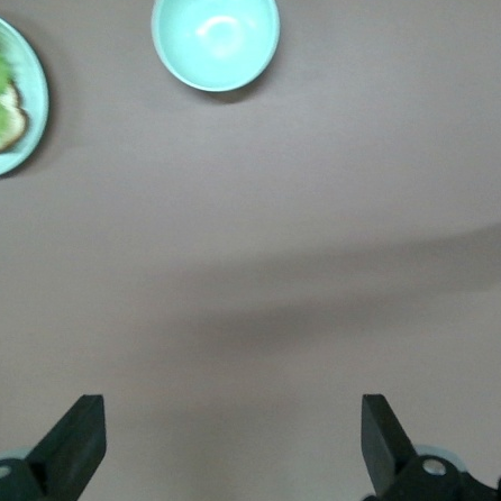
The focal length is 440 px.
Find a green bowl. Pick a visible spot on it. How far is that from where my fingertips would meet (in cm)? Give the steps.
Where the fingertips would meet: at (234, 404), depth ≈ 16.4 cm
Green bowl: at (215, 25), depth ≈ 51.1 cm
Forward = object depth − fingertip depth = 51.1 − 16.4 = 34.7 cm
Right of the fingertips ≈ -4.5 cm
Down from the fingertips ≈ -31.5 cm
Straight-line distance = √(forward² + right² + down²) = √(34.7² + (-4.5)² + (-31.5)²) = 47.1 cm
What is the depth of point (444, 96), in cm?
52.8
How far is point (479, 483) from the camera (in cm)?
10.6
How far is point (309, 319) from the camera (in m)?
0.577
